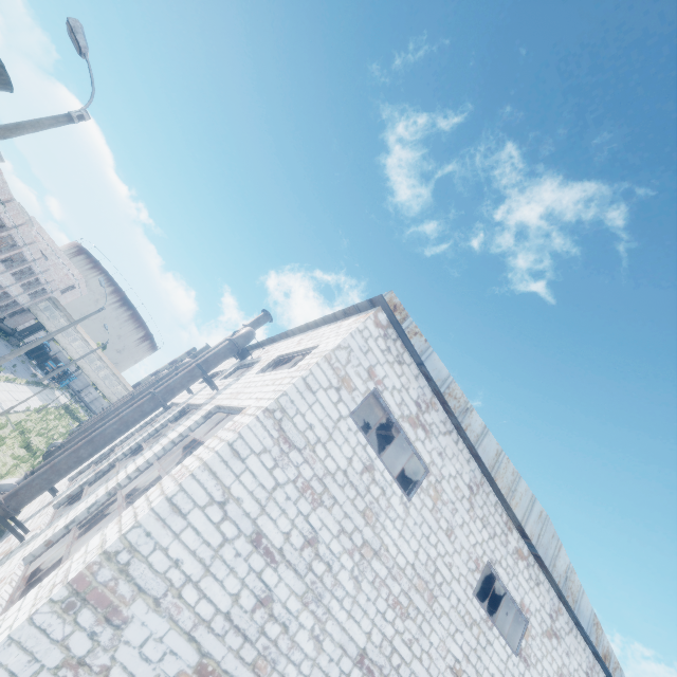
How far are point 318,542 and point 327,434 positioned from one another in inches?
86.1

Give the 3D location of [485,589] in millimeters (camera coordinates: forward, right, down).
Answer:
(15945, 6901, 11834)

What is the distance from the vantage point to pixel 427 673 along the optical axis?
8133 millimetres

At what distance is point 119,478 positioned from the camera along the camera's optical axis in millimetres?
8953

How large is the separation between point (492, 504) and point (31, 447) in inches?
995

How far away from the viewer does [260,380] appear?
953 cm

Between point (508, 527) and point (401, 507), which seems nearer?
point (401, 507)

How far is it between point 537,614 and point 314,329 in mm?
11652

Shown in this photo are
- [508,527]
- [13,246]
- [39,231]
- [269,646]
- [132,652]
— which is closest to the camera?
[132,652]

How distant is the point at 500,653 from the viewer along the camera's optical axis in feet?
31.6

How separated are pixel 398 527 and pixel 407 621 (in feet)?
6.96

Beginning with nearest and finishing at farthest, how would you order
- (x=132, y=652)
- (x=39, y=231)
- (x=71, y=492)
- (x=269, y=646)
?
1. (x=132, y=652)
2. (x=269, y=646)
3. (x=71, y=492)
4. (x=39, y=231)

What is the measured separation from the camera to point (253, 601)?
6.23 meters

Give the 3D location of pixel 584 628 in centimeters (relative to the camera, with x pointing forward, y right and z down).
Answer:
(1162, 844, 997)

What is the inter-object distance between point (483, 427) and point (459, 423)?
1104 millimetres

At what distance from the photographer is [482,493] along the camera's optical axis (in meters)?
10.2

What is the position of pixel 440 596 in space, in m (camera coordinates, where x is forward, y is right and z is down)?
(8.70, 2.62, 6.62)

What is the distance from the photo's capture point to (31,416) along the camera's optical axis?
27.0m

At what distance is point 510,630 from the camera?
613 inches

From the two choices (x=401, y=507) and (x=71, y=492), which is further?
(x=71, y=492)

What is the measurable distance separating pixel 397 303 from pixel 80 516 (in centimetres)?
936

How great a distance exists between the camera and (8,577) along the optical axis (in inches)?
269

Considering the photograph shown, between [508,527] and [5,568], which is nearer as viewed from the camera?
[5,568]
